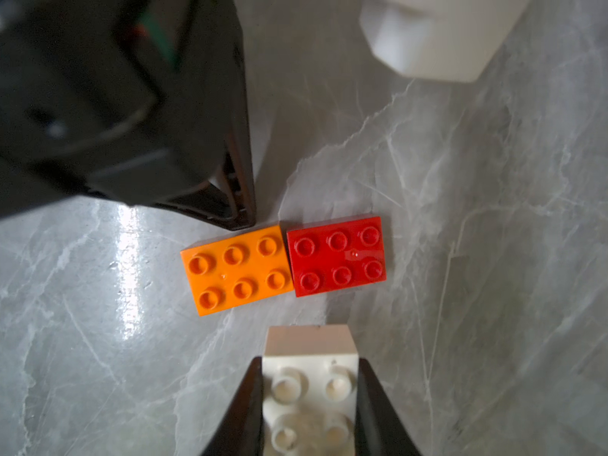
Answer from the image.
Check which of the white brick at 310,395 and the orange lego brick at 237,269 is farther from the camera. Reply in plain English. I think the orange lego brick.
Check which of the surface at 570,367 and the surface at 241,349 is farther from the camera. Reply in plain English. I think the surface at 570,367.
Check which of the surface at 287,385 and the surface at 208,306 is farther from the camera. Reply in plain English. I think the surface at 208,306.
